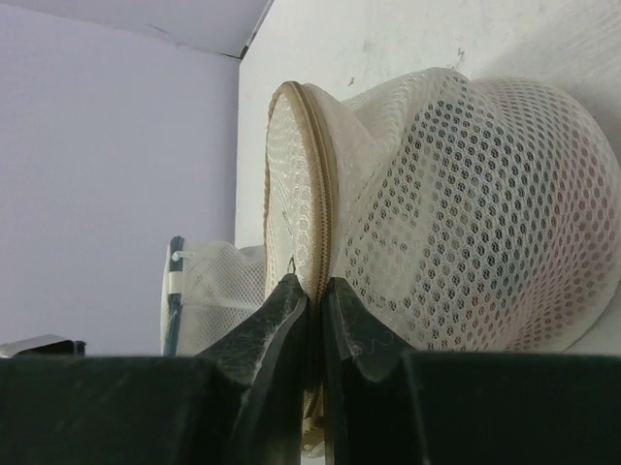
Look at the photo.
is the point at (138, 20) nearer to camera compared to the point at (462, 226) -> no
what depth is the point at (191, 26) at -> approximately 83.5 centimeters
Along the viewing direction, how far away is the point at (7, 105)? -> approximately 73.7 centimeters
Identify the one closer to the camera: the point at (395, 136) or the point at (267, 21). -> the point at (395, 136)
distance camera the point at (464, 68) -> approximately 28.3 centimeters
